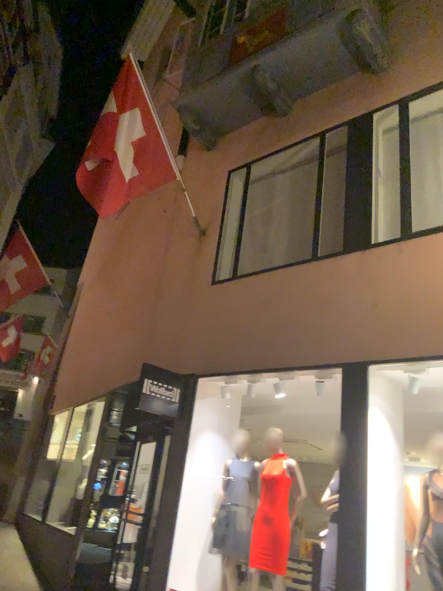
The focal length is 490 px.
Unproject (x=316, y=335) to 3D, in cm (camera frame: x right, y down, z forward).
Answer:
(87, 41, 448)

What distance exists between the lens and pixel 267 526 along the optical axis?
4.34 metres

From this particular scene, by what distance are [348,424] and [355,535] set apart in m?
0.80

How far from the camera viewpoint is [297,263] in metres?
4.99

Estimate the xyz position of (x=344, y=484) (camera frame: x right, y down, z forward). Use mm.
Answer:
(945, 1500, 3770)

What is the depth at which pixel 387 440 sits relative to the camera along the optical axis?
159 inches

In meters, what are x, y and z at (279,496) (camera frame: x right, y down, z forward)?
(0.52, 1.83, 4.35)

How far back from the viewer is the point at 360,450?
3855 mm

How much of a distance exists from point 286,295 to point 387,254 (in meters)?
1.04

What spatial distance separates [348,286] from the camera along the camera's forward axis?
14.6ft

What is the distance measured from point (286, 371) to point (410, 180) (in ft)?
6.86

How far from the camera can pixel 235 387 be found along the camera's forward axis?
4.97m

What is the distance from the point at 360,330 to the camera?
13.8ft

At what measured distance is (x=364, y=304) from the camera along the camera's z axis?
4270 mm

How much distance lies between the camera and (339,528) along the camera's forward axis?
12.0ft
